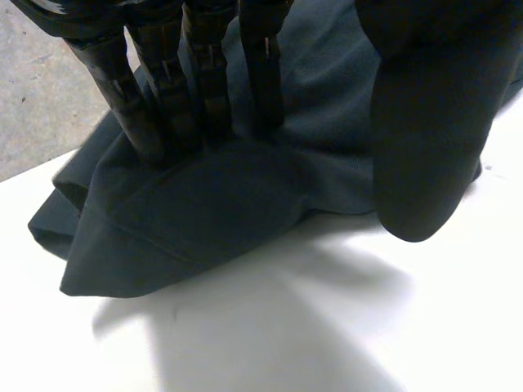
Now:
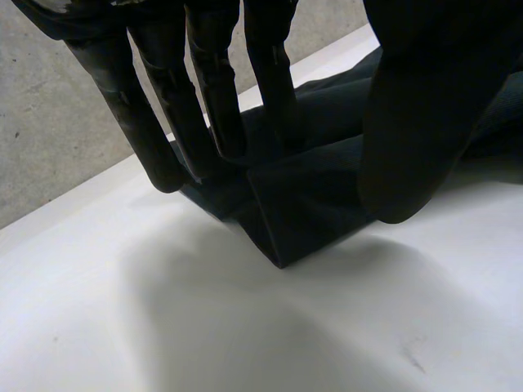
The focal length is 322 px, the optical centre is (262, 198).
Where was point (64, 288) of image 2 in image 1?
[30, 239]
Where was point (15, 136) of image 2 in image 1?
[21, 101]
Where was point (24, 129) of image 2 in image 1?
[29, 95]
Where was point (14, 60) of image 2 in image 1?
[24, 33]
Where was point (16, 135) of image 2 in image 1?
[23, 100]
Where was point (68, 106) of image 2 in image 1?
[70, 78]
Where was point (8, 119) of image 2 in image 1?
[16, 85]
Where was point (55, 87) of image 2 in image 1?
[60, 60]
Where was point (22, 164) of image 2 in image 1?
[27, 126]
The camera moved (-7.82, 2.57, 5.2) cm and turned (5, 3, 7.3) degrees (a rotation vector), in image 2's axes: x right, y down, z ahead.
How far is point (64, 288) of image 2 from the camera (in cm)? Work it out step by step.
Match in image 1: (30, 239)
Lens distortion: small
Corrected for the turn = (30, 239) rotated by (-5, -3, -7.3) degrees = (8, 302)
Disparity in x = 8 - 64 = -56 px
Pixels from centre = 8 - 262 = -254 px
Depth = (focal length * move right - pixels from centre * move ahead) / disparity = (322 * (-7.82) - (-254) * 5.2) / (-56) = (-2518.04 - (-1320.8)) / (-56) = -1197.24 / (-56) = 21.4 cm
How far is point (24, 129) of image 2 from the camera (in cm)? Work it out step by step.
Match in image 1: (29, 95)
Lens distortion: small
Corrected for the turn = (29, 95) rotated by (-5, -3, -7.3) degrees = (-2, 153)
Disparity in x = -2 - 24 = -26 px
Pixels from centre = -2 - 262 = -264 px
Depth = (focal length * move right - pixels from centre * move ahead) / disparity = (322 * (-7.82) - (-264) * 5.2) / (-26) = (-2518.04 - (-1372.8)) / (-26) = -1145.24 / (-26) = 44.0 cm
